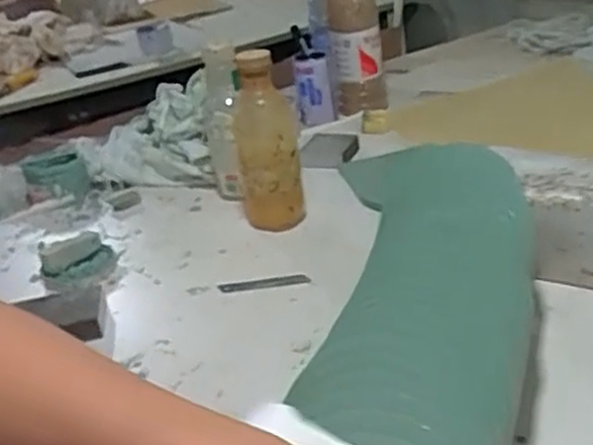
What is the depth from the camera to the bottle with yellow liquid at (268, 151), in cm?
86.3
